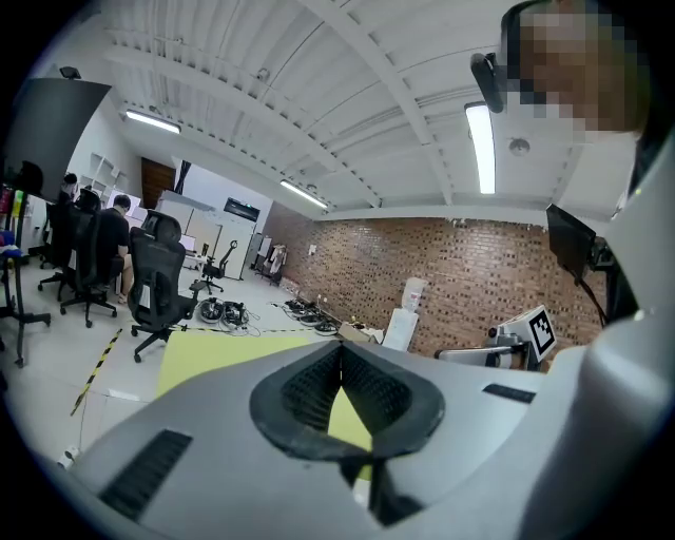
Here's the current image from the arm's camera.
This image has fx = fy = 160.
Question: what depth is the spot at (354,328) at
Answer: Approximately 2.48 meters

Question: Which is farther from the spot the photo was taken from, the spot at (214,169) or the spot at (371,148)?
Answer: The spot at (214,169)

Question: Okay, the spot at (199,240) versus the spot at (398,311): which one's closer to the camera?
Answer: The spot at (398,311)

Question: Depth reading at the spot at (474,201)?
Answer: Approximately 1.98 meters

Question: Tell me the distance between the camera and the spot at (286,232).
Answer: Approximately 6.24 meters

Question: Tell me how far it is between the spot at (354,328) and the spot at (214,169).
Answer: Approximately 4.42 meters

